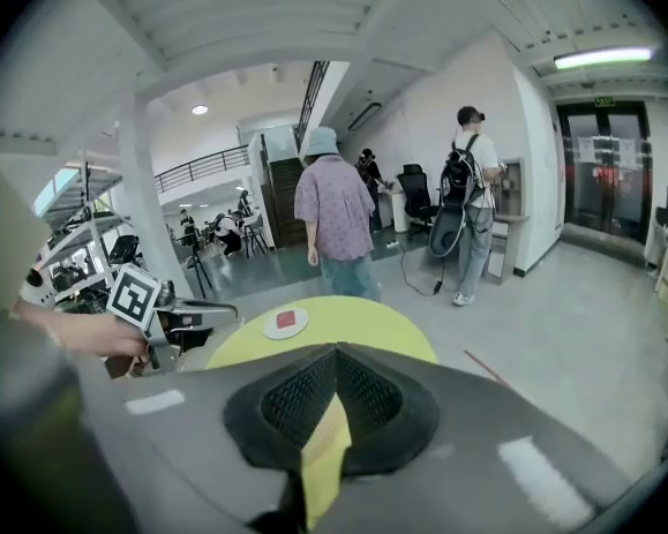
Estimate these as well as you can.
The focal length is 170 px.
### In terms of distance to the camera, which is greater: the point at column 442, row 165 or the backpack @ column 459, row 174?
The point at column 442, row 165

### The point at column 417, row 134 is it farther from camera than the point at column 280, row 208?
No

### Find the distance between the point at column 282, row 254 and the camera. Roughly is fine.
296 centimeters

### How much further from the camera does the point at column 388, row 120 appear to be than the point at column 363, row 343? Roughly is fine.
229 centimeters

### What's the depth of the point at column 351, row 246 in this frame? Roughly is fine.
106 centimeters

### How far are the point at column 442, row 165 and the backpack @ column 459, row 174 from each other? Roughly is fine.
140 centimeters

